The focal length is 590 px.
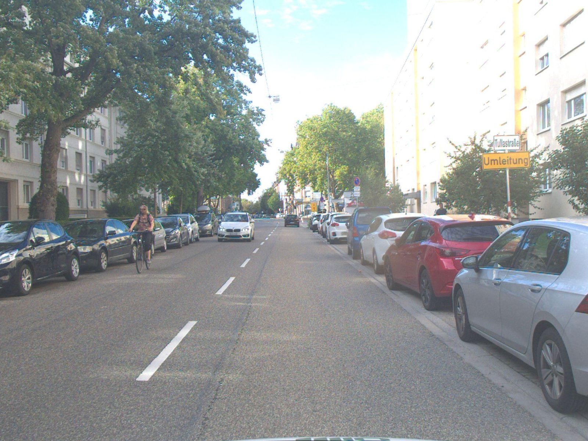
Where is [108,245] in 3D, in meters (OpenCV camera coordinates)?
(-5.22, 0.67, 16.93)

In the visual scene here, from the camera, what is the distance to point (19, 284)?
38.3 ft

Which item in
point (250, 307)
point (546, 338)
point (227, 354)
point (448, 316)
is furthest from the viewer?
point (250, 307)

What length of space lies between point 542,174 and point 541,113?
9.31 ft

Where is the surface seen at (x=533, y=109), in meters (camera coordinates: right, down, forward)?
(11.87, -5.26, 29.07)

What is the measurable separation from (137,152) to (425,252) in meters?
35.9

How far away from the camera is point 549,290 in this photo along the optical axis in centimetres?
478

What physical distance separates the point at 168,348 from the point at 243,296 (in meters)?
4.51

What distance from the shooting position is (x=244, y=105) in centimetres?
6721

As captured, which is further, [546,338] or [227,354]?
[227,354]

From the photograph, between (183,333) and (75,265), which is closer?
(183,333)

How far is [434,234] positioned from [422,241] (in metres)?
1.24

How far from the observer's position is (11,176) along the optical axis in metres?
39.9

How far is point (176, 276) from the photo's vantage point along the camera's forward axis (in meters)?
14.5

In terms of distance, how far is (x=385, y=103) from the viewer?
7581cm

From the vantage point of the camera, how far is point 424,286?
9834 mm

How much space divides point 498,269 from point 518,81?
28551 millimetres

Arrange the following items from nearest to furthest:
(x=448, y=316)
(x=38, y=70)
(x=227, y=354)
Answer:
(x=227, y=354)
(x=448, y=316)
(x=38, y=70)

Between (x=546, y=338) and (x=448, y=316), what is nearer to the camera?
(x=546, y=338)

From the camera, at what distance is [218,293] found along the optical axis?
11614 mm

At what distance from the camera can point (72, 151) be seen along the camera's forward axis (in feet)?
168

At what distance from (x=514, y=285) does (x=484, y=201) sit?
72.9ft

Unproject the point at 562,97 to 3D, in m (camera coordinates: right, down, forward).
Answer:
(11.68, -5.07, 25.44)
